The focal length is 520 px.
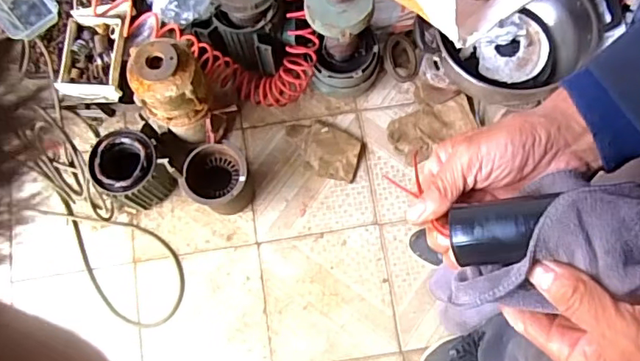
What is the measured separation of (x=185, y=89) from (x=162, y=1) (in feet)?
0.903

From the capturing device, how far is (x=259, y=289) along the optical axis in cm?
126.1

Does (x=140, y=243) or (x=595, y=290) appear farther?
(x=140, y=243)

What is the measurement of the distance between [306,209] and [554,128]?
99.7cm

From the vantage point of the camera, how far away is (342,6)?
1082 mm

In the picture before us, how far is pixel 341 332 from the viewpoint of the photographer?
1.231 m

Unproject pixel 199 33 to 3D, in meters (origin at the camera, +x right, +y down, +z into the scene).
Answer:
(-0.291, -0.355, 1.255)

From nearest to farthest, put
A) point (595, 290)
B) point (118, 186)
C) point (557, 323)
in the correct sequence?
point (595, 290), point (557, 323), point (118, 186)

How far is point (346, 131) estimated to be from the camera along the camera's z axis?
1.347m

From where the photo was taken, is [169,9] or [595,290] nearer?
[595,290]

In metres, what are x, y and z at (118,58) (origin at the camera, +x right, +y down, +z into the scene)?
(-0.450, -0.272, 1.159)

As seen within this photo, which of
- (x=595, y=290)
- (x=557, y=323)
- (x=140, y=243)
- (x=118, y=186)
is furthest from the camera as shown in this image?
(x=140, y=243)

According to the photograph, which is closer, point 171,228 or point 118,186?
point 118,186

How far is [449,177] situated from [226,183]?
0.886 metres

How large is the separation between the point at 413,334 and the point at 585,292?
1.001 m

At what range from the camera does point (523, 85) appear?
1171mm

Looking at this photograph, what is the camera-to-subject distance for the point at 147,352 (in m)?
1.222

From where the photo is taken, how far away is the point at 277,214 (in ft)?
4.298

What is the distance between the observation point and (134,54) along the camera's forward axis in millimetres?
1035

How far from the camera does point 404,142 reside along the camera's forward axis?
132.7 cm

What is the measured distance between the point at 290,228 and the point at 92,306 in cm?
50.1

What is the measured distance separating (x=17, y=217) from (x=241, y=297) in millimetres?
569

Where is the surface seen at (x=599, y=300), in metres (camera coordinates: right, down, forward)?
(0.149, 0.064, 0.277)
